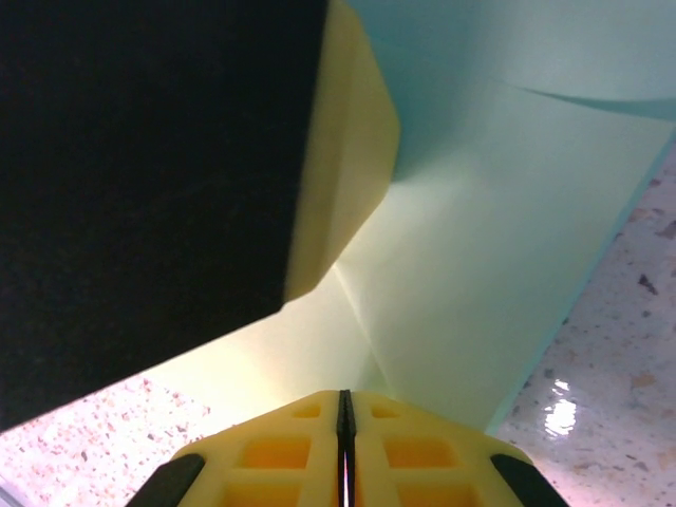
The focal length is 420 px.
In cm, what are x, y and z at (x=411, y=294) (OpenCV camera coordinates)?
(1.6, 0.8, 9.1)

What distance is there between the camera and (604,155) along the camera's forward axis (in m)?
0.07

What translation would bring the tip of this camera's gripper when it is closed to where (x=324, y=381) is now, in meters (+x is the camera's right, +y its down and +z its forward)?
(-0.005, -0.002, 0.015)

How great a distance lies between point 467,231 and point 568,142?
23 millimetres

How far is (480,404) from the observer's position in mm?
92

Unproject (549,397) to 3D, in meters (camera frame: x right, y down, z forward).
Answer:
(0.044, 0.029, 0.086)

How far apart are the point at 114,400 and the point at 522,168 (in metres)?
0.15

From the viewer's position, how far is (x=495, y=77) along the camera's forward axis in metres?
0.07

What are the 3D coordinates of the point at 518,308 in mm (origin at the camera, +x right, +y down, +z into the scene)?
(36, 10, 83)

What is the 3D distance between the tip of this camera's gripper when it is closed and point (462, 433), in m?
0.03

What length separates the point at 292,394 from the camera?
0.374ft

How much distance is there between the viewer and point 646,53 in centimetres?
6.3

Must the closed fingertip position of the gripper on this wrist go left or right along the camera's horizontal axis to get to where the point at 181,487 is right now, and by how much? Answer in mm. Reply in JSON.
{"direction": "left", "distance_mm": 23}

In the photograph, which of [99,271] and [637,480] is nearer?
[99,271]

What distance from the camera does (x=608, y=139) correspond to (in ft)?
0.22

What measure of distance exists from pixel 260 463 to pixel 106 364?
0.04 m

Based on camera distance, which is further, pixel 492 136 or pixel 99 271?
pixel 492 136

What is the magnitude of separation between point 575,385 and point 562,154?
0.151 ft

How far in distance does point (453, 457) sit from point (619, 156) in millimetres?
56

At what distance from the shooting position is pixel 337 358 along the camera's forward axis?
0.342ft

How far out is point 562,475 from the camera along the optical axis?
0.09 metres

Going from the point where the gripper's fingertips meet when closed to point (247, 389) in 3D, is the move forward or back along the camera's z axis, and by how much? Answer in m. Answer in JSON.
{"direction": "forward", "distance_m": 0.027}

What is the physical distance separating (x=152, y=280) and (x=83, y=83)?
19 mm

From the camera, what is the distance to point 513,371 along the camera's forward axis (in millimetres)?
87

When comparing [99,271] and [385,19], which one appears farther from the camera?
[385,19]
